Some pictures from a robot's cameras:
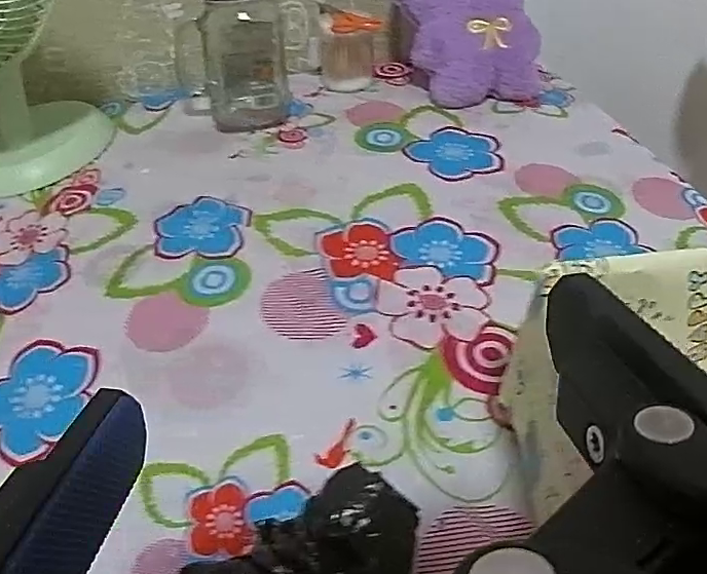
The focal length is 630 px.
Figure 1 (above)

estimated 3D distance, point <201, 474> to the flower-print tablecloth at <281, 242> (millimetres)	188
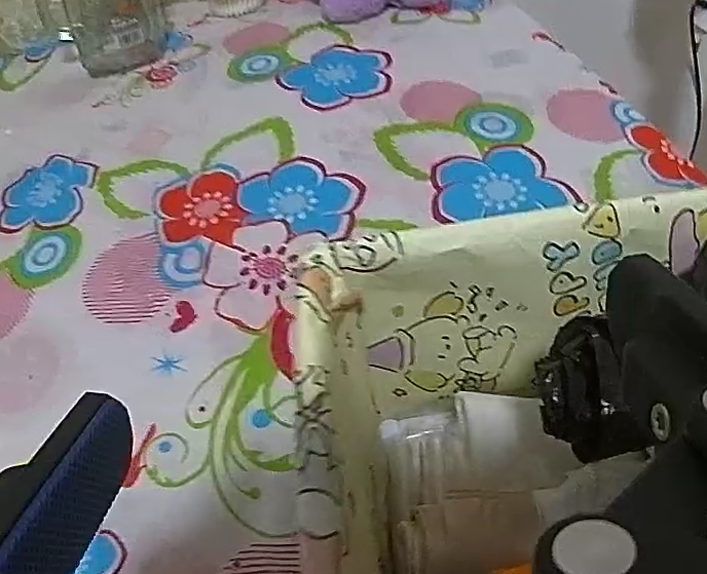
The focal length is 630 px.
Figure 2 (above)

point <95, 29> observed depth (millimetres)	444
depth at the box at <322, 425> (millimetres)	138
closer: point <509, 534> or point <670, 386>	point <670, 386>
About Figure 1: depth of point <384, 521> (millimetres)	230
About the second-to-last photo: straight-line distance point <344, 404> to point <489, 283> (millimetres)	126
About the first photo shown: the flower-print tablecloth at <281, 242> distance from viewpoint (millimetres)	432
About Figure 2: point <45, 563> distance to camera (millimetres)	80
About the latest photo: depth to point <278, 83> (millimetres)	437
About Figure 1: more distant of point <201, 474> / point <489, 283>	point <489, 283>
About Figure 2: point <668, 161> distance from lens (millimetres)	336
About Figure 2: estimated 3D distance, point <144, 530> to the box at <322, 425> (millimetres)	130
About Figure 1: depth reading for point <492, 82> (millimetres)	580
